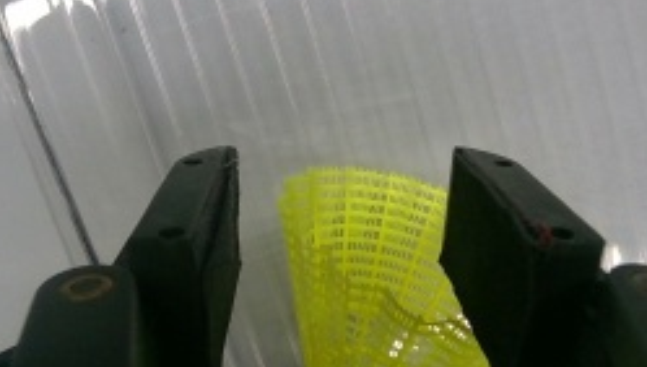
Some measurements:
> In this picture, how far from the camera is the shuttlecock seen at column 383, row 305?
0.139 m.
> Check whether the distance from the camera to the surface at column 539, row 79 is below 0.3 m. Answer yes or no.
Yes.
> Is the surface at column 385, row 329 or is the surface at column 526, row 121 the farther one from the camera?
The surface at column 526, row 121.
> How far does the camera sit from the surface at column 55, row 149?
0.146 m.
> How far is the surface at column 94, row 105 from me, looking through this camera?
0.147 m.
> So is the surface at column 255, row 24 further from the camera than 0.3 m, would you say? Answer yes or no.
No.
